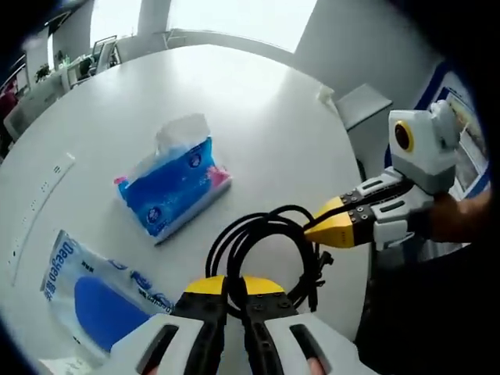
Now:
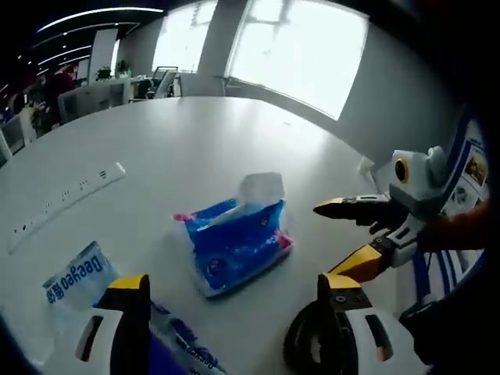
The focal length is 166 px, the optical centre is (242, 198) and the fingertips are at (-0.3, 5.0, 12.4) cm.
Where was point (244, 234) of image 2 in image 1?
[175, 179]
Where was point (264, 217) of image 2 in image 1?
[194, 158]
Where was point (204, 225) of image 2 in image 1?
[132, 181]
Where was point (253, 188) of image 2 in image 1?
[175, 133]
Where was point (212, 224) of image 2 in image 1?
[137, 178]
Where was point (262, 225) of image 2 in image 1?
[194, 166]
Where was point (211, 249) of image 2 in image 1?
[143, 201]
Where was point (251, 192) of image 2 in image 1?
[173, 137]
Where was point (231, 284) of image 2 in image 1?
[171, 228]
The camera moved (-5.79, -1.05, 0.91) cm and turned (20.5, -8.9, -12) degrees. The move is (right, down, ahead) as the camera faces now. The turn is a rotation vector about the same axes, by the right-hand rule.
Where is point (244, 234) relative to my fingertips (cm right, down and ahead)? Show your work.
In image 1: (175, 179)
Lens distortion: too large to triangulate
Estimated depth ≈ 17.4 cm
Right of the camera ≈ 0.3 cm
Down from the camera ≈ 3.9 cm
From the fingertips = (right, down, depth) − fingertips = (0.3, 3.9, 17.4) − (-0.3, 5.0, 12.4) = (0.6, -1.1, 5.0) cm
Is that point where the fingertips would close? no
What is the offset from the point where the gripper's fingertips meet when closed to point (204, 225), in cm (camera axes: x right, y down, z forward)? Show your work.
In image 1: (132, 181)
Lens distortion: too large to triangulate
Estimated depth ≈ 14.8 cm
Right of the camera = (x − centre x) × depth ÷ focal length = (204 − 242) × 14.8 ÷ 166 = -3.4 cm
Down from the camera = (y − centre y) × depth ÷ focal length = (225 − 198) × 14.8 ÷ 166 = 2.4 cm
From the fingertips = (right, down, depth) − fingertips = (-3.4, 2.4, 14.8) − (-0.3, 5.0, 12.4) = (-3.1, -2.6, 2.4) cm
Is that point where the fingertips would close? no
